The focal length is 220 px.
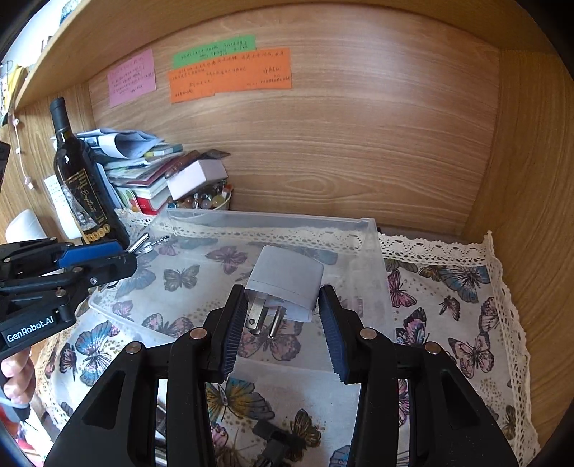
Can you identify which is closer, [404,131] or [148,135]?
[404,131]

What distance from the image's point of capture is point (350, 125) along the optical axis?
268mm

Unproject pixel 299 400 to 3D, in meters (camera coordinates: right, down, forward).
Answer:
(0.015, 0.137, 0.151)

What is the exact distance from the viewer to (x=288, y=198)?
0.364m

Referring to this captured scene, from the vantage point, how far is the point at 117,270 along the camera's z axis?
0.119 metres

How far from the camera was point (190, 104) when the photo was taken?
0.293 metres

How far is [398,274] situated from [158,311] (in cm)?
29.4

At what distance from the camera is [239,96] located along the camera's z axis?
27.3 cm

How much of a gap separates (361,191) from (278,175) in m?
0.132

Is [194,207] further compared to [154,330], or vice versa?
[194,207]

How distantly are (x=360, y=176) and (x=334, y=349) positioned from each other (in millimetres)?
286

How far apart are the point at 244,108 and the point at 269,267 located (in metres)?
0.273

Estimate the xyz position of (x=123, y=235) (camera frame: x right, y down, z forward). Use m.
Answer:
(-0.276, -0.006, 0.317)

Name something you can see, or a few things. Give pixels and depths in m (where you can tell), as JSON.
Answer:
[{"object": "white plug adapter", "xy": [287, 276], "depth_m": 0.109}, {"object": "keys", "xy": [142, 244]}, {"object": "butterfly cloth", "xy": [459, 287], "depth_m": 0.217}, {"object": "clear box", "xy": [373, 230]}]

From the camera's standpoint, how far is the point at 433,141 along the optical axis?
24.1 centimetres

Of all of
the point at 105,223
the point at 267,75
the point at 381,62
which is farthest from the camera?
the point at 105,223

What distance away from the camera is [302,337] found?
7.85 inches

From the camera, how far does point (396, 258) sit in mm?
268
